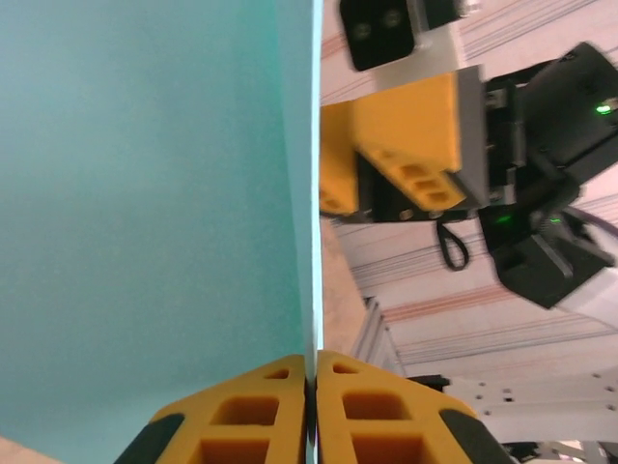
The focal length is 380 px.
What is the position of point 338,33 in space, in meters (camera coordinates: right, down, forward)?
(0.056, -0.330, 0.631)

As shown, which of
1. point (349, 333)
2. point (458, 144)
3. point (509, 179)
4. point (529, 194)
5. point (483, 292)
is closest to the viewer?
point (458, 144)

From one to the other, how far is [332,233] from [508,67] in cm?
38.4

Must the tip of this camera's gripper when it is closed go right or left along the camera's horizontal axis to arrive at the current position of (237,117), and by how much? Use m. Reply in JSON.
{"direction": "left", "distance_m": 0.021}

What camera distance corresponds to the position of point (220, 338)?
0.419ft

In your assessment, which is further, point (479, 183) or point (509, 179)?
point (509, 179)

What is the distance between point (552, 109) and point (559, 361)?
0.663 meters

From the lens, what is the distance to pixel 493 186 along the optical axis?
0.183m

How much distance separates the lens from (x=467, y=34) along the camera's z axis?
0.575 m

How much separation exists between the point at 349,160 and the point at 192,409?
0.144 metres

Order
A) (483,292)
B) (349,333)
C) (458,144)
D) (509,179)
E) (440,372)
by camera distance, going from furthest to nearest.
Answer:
(440,372)
(483,292)
(349,333)
(509,179)
(458,144)

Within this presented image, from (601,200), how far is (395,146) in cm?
57.1

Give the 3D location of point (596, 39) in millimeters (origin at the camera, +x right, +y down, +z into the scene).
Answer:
(412, -269, 527)

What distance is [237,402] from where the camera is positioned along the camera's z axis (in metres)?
0.071

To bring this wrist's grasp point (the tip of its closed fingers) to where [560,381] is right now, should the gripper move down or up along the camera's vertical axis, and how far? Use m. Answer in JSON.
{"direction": "down", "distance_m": 0.124}

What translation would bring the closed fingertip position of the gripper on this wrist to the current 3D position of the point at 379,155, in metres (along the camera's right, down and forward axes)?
(0.025, -0.060, 0.039)

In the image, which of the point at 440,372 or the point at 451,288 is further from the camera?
the point at 440,372

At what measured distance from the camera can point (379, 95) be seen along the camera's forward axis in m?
0.127

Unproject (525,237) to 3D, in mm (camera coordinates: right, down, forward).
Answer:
(145, 5, 245)

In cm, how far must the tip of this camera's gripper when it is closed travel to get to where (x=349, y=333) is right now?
54.7

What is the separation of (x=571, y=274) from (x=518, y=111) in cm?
14.2

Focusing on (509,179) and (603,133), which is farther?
(603,133)

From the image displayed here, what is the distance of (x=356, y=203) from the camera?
0.630 feet

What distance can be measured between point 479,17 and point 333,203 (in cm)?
55.0

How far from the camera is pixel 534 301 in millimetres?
265

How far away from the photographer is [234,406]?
0.071m

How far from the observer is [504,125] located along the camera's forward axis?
173mm
